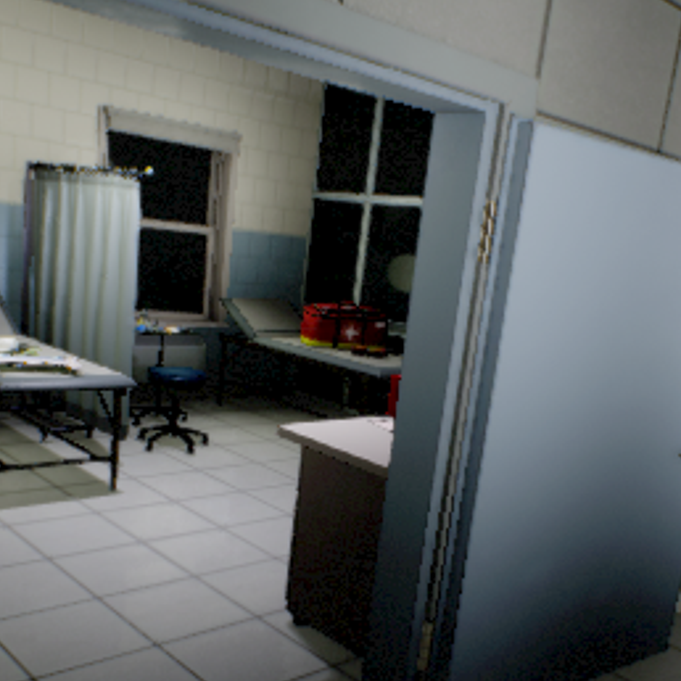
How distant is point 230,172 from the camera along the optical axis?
7923mm

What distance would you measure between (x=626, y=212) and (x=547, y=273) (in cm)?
42

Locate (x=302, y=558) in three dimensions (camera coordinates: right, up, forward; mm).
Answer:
(-159, -942, 3513)

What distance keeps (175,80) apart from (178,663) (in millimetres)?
5524

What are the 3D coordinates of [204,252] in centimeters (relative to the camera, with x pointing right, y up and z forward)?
(-125, 77, 803)

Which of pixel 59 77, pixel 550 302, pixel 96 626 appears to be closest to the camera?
pixel 550 302

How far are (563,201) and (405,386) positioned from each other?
757 millimetres

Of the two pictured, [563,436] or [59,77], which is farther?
[59,77]

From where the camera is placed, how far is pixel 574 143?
266 cm

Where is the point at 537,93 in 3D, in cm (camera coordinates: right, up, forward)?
(60, 72, 264)

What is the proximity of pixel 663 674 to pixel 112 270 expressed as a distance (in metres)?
4.05

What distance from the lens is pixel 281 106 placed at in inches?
323

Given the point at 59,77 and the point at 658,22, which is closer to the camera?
the point at 658,22

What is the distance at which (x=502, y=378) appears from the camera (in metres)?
2.64

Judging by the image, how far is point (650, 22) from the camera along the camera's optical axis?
3034mm

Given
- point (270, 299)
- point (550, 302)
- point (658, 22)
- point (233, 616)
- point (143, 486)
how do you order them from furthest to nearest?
point (270, 299)
point (143, 486)
point (233, 616)
point (658, 22)
point (550, 302)

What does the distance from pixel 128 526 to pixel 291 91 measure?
503cm

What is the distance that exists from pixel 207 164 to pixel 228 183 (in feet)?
0.84

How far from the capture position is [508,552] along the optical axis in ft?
9.24

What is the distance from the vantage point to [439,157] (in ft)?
8.73

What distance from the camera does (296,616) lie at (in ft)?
11.6

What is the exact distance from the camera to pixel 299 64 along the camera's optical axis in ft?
7.14
